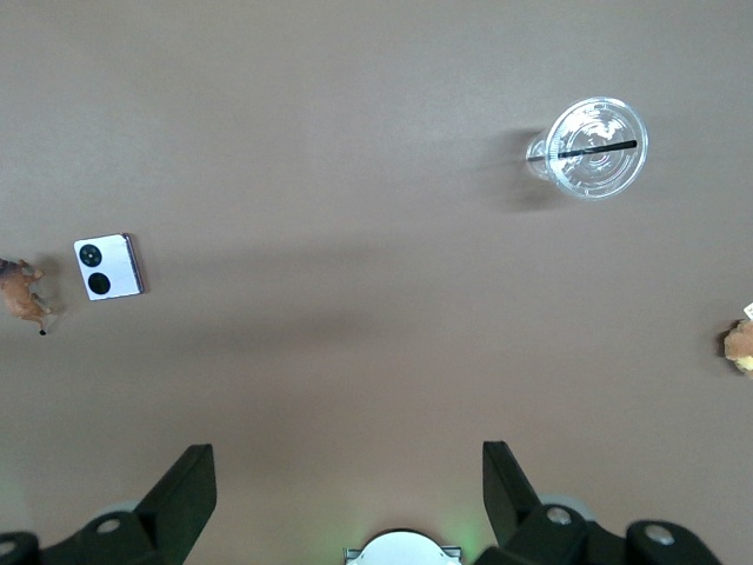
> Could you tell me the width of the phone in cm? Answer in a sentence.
I'd put it at 8.0 cm.
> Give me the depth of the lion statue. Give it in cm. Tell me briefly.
Estimated at 61.1 cm.
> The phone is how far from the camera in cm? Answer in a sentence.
The phone sits about 62.2 cm away.
